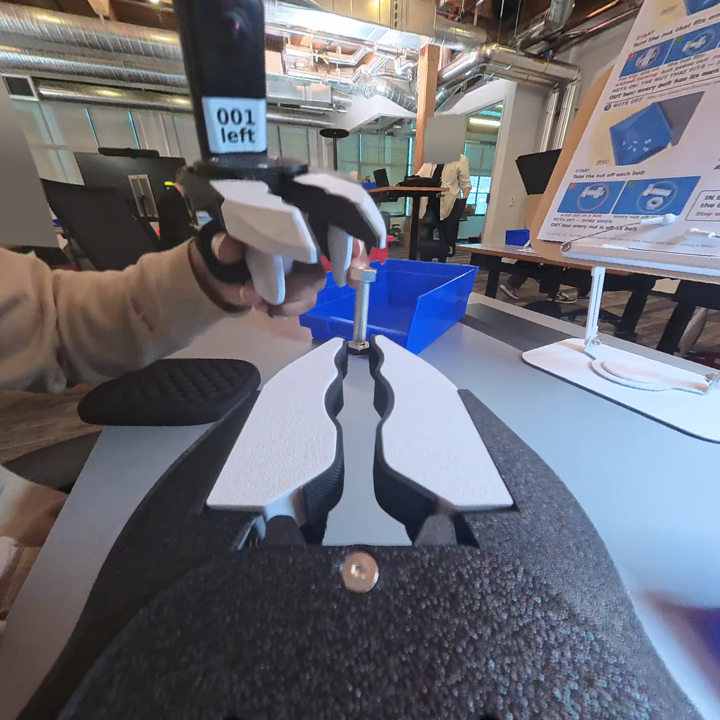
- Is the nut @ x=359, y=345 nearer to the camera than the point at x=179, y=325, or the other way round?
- the nut @ x=359, y=345
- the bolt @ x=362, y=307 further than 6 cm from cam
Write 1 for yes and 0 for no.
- 1
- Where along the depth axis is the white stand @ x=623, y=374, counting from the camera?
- about 38.7 cm
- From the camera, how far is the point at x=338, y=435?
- about 8.0 cm
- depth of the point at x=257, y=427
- about 8.2 cm
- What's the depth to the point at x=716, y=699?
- about 13.9 cm
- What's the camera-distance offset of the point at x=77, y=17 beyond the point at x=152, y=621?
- about 348.8 cm
